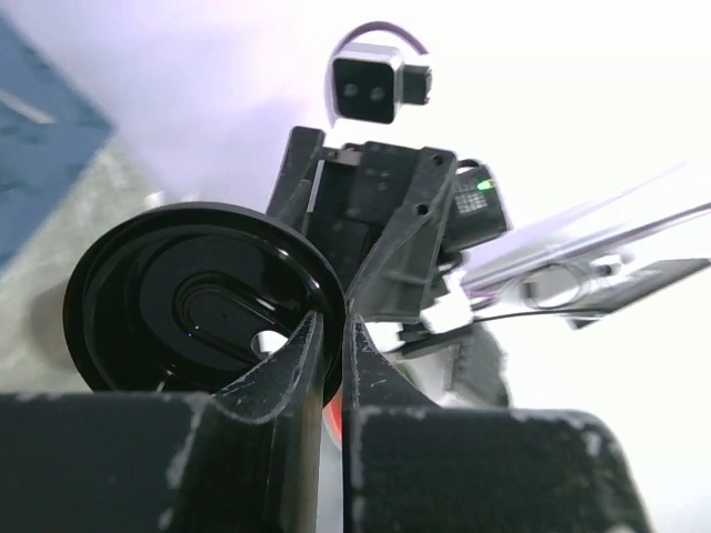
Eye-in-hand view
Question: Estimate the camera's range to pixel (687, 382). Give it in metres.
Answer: 1.010

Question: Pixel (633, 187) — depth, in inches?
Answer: 28.9

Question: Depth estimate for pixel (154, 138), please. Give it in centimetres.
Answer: 71.5

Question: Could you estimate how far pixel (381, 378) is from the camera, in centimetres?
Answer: 8.8

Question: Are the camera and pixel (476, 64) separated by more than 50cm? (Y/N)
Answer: Y

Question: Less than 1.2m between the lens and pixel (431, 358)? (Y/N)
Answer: Y

